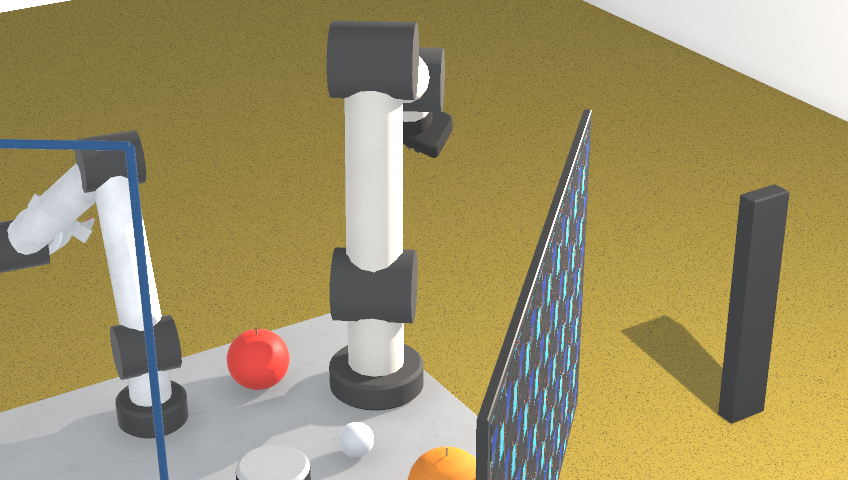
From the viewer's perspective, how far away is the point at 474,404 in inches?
136.09

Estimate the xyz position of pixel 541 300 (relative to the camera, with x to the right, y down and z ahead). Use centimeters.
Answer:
(9.4, 4.8, 118.7)

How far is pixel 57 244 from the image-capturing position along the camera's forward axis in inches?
74.92

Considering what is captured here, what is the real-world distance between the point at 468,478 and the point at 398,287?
0.868 feet

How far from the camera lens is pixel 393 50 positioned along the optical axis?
1.613 metres

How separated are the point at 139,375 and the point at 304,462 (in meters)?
0.298

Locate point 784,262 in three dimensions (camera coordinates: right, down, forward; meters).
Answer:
(0.990, 0.062, 4.074)

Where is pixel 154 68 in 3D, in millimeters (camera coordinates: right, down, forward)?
(-990, -630, 5449)

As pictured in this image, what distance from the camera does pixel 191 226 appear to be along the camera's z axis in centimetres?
429.1

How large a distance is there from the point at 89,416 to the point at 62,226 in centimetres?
22.7

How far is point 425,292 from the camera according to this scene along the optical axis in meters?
3.935

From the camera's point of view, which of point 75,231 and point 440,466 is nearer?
point 440,466

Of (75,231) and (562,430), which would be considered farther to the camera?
(75,231)

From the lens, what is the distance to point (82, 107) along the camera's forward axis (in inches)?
201.29

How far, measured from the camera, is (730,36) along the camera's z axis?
5379mm

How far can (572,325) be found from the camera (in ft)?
4.782

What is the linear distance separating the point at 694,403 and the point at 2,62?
10.452 feet

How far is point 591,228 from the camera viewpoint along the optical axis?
4.265 meters

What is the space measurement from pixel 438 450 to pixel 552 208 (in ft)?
1.326

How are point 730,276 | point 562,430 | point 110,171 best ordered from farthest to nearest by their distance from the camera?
point 730,276
point 110,171
point 562,430

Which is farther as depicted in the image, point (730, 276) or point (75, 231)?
point (730, 276)

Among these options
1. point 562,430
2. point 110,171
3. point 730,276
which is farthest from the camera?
point 730,276

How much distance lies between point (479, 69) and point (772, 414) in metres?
2.332
